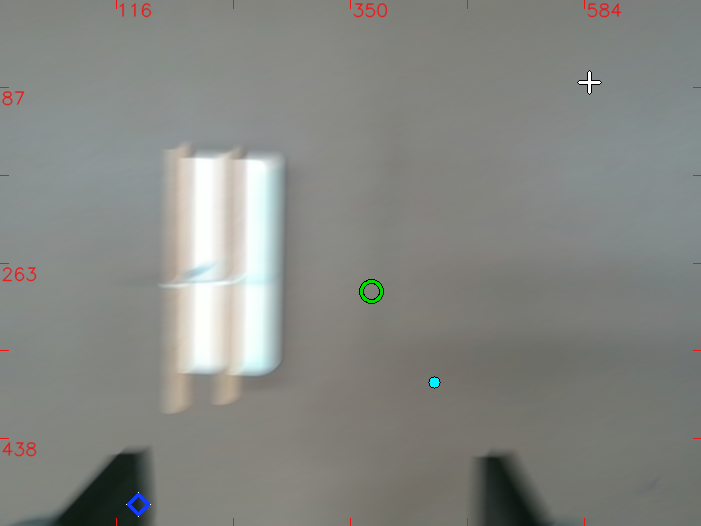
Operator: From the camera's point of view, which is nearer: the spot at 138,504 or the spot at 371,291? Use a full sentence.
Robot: Comparing the spot at 138,504 with the spot at 371,291, the nearer to the camera is the spot at 138,504.
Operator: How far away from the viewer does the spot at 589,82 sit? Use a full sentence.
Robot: From the lens, the spot at 589,82 is about 61.9cm away.
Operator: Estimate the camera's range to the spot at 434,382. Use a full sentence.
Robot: From where the picture was taken, the spot at 434,382 is about 64.9cm away.
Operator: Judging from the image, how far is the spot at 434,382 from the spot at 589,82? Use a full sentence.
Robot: The distance from the spot at 434,382 to the spot at 589,82 is 37.6cm.
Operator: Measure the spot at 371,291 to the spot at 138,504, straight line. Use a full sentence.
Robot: A straight line from the spot at 371,291 to the spot at 138,504 would be 50.1cm long.
